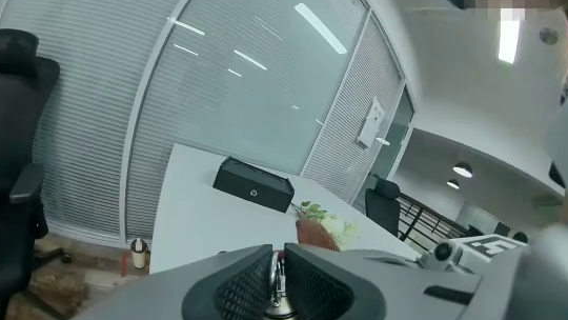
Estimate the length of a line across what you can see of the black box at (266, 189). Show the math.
Actual size ≈ 23.6 cm
Edge pixels: (219, 171), (292, 199)
Size in pixels = √((292 − 219)² + (199 − 171)²) = 78 px
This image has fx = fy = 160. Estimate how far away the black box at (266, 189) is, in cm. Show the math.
Depth = focal length × actual size ÷ size in pixels = 160 × 23.6 ÷ 78 = 48.4 cm
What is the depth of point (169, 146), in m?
0.693
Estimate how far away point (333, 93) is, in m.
1.074
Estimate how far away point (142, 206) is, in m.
0.708
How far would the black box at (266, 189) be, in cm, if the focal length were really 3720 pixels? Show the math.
Depth = focal length × actual size ÷ size in pixels = 3720 × 23.6 ÷ 78 = 1125.5 cm
